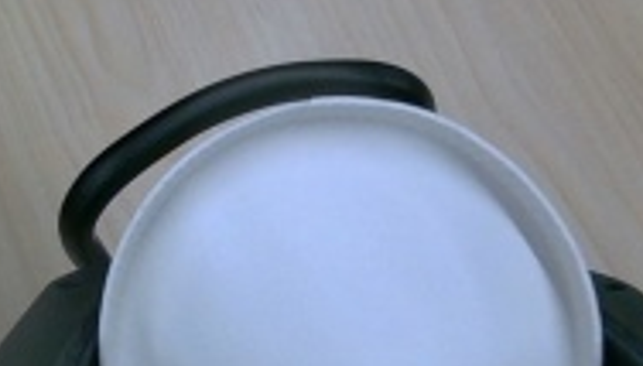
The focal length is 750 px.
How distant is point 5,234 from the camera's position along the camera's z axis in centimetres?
24.2

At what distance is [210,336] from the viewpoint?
78mm

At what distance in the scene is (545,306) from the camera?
81 millimetres

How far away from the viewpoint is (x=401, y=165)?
0.09 meters

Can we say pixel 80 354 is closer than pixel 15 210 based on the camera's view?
Yes

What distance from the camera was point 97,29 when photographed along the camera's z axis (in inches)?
10.82

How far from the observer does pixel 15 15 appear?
0.28m

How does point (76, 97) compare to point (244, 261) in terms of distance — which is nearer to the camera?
point (244, 261)

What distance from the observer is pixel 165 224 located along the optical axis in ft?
0.27

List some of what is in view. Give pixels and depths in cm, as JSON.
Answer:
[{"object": "top cup", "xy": [347, 340], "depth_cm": 7.8}]

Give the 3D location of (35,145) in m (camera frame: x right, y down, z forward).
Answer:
(-0.100, -0.013, 0.255)

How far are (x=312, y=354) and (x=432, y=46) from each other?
21.6 cm

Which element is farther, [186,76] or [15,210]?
[186,76]

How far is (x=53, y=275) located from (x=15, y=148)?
0.161 feet

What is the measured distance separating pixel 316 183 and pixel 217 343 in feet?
0.07

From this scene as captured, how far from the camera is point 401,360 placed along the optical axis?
3.08 inches

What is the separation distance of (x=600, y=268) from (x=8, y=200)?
19.9cm

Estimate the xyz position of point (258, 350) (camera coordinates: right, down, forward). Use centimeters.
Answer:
(-0.7, 1.8, 7.7)
